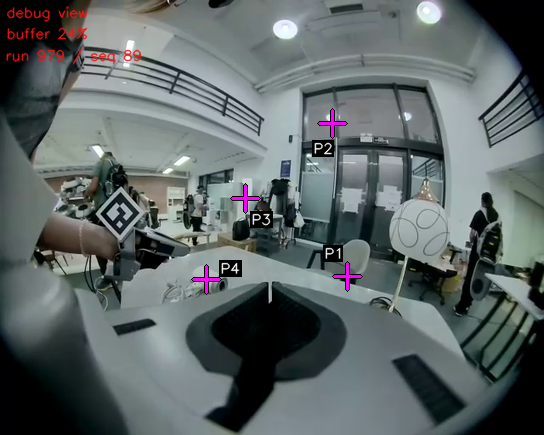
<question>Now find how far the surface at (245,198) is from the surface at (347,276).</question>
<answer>3.31 meters.</answer>
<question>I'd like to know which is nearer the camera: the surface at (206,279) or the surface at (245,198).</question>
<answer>The surface at (206,279).</answer>
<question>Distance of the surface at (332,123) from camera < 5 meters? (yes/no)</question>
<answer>Yes.</answer>
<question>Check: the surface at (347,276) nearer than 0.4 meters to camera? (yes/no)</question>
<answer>No.</answer>
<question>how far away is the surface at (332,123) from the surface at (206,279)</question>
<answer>3.93 meters.</answer>
